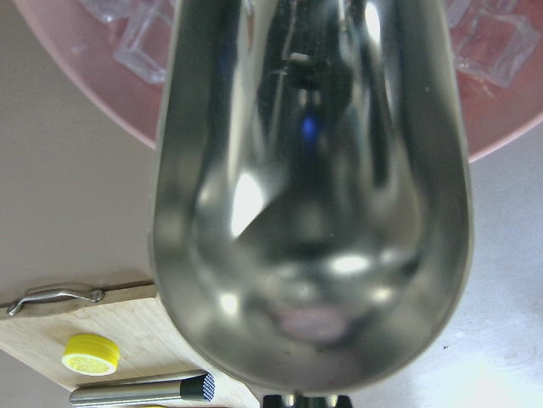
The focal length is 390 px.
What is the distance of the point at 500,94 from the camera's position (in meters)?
0.156

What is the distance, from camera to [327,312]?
131 mm

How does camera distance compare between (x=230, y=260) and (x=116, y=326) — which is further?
(x=116, y=326)

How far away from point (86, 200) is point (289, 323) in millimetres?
247

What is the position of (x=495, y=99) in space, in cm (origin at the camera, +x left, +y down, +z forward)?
(-8.9, -4.1, 15.7)

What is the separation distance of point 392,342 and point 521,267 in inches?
11.85

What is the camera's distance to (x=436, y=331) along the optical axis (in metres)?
0.130

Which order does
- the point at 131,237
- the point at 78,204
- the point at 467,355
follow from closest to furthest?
the point at 78,204
the point at 131,237
the point at 467,355

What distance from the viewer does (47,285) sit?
40.2cm

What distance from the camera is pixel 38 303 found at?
422 mm

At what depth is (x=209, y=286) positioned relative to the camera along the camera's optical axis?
131 millimetres

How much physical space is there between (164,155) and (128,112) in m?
0.037

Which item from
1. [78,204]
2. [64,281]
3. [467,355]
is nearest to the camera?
[78,204]

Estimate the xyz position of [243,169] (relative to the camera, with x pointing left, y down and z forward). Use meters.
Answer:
(0.010, -0.012, 0.138)

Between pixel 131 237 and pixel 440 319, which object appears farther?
pixel 131 237

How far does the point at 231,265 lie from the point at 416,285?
6.2 cm

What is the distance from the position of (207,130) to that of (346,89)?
0.167 ft

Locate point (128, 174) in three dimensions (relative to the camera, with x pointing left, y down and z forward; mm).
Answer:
(109, -21, 297)

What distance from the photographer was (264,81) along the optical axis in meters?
0.138

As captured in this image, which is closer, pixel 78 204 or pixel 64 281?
pixel 78 204

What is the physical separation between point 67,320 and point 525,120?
1.450 ft

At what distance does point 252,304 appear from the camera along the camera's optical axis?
13.1 cm

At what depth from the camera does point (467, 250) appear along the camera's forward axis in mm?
134
